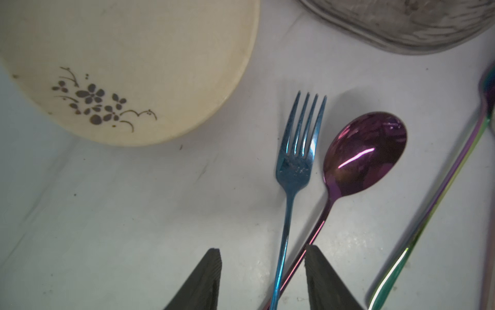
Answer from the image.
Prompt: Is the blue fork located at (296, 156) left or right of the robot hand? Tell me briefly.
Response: The blue fork located at (296, 156)? right.

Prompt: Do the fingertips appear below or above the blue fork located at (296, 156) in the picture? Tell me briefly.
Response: In the picture, the fingertips are below the blue fork located at (296, 156).

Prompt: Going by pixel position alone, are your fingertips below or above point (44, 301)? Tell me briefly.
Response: The fingertips appear above point (44, 301) in the image.

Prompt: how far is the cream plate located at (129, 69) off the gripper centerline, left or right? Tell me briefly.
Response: Should be 79 mm to the left.

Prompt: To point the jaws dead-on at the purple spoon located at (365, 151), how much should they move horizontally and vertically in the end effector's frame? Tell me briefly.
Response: Correction is 70 mm to the right and 42 mm up.

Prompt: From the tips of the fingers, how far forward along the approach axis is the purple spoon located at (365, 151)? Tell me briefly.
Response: 33 mm.

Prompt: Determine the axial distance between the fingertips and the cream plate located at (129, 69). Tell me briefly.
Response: It's 61 mm.

